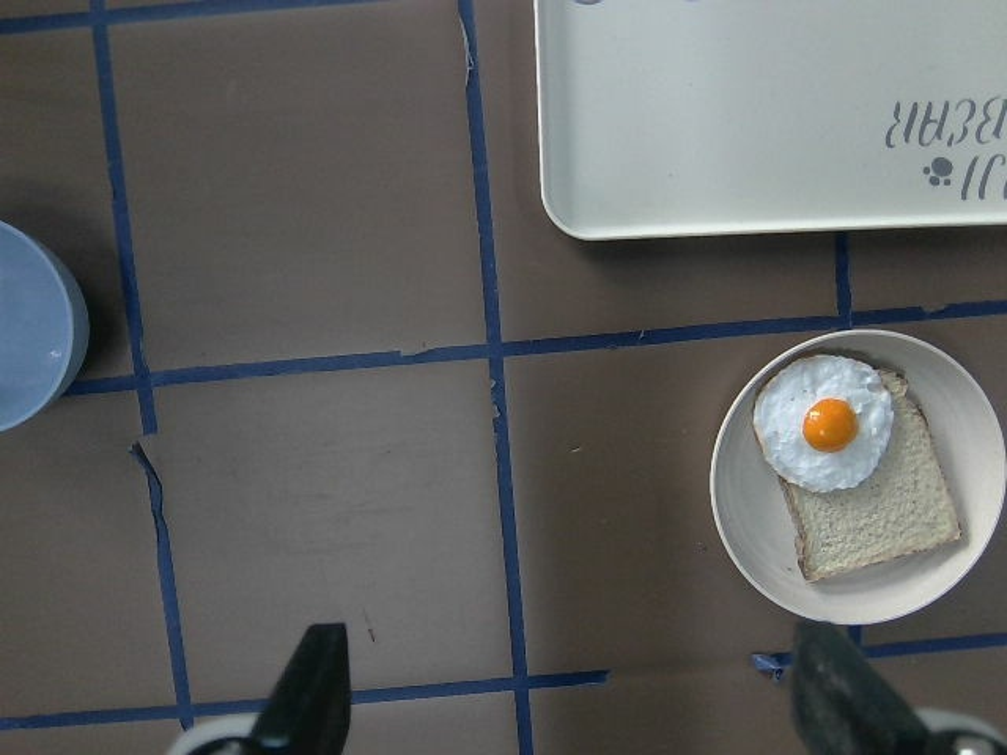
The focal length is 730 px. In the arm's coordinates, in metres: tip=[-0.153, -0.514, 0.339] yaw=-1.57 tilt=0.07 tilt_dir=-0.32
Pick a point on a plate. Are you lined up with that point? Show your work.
Plate: at (757, 530)
Where the gripper would land: (519, 439)
Error right in the picture ≈ 0.161 m
Error up in the picture ≈ -0.065 m
Picture right, in the arm's axes = (cos(yaw), sin(yaw)) = (cos(-1.57), sin(-1.57)) = (0.001, -1.000)
Picture up, in the arm's axes = (-sin(yaw), cos(yaw)) = (1.000, 0.001)
Move = error right × picture right + error up × picture up = 0.161 × (0.001, -1.000) + (-0.065) × (1.000, 0.001) = (-0.065, -0.161) m
Target = tip + move = (-0.153, -0.514) + (-0.065, -0.161) = (-0.218, -0.675) m
Distance to move = √((-0.065)² + (-0.161)²) = 0.174 m
Lined up (within 0.02 m)? 0.174 ≥ 0.02, so no
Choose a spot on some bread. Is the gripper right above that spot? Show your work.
Bread: at (897, 515)
Where the gripper would land: (519, 439)
Error right in the picture ≈ 0.252 m
Error up in the picture ≈ -0.054 m
Picture right, in the arm's axes = (cos(yaw), sin(yaw)) = (cos(-1.57), sin(-1.57)) = (0.001, -1.000)
Picture up, in the arm's axes = (-sin(yaw), cos(yaw)) = (1.000, 0.001)
Move = error right × picture right + error up × picture up = 0.252 × (0.001, -1.000) + (-0.054) × (1.000, 0.001) = (-0.054, -0.252) m
Target = tip + move = (-0.153, -0.514) + (-0.054, -0.252) = (-0.207, -0.766) m
Distance to move = √((-0.054)² + (-0.252)²) = 0.258 m
Lined up (within 0.02 m)? 0.258 ≥ 0.02, so no
